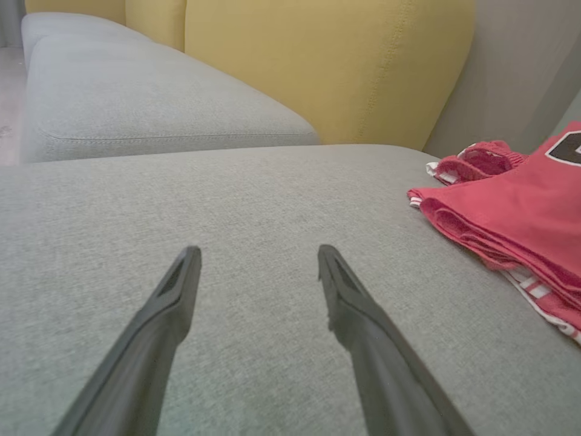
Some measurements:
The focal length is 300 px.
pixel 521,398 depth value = 15 cm
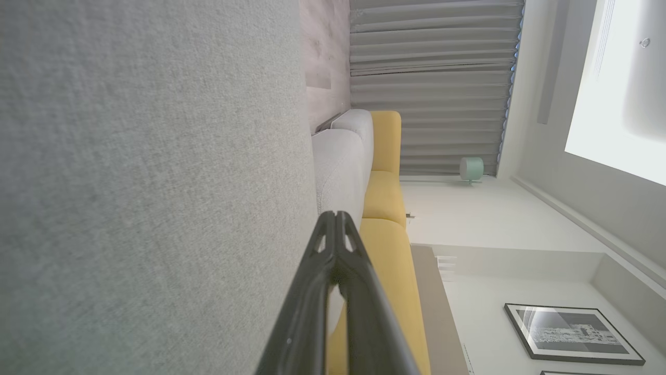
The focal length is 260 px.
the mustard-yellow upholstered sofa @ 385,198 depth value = 209 cm
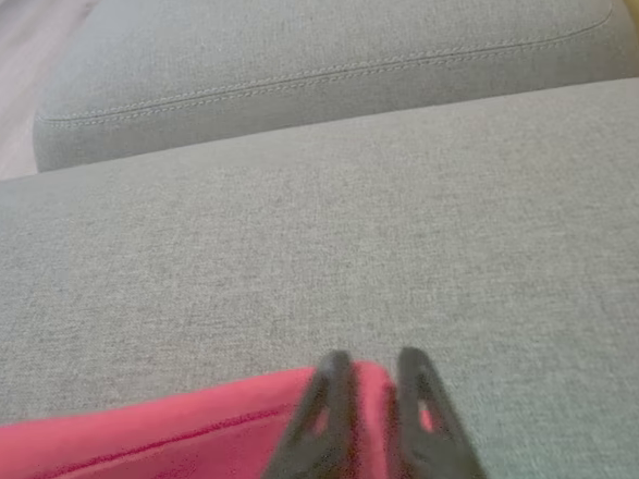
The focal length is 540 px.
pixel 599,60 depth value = 44 cm
